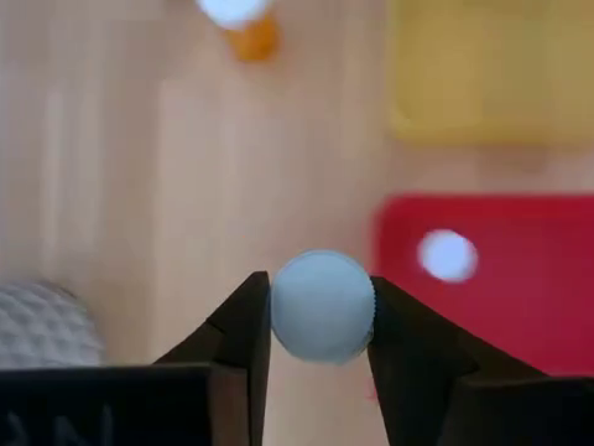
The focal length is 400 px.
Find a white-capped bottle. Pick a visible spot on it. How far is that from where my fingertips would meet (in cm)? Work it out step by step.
Where the fingertips would meet: pixel (325, 297), depth ≈ 11.0 cm
White-capped bottle: pixel (322, 306), depth ≈ 9.9 cm
Forward = object depth - fingertip depth = 9.9 - 11.0 = -1.1 cm
Right of the fingertips ≈ -0.2 cm
Down from the fingertips ≈ 0.0 cm
Total distance = √(forward² + right² + down²) = √((-1.1)² + (-0.2)² + 0.0²) = 1.1 cm
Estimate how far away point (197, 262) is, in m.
0.30
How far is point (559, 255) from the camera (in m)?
0.27
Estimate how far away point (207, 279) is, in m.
0.30
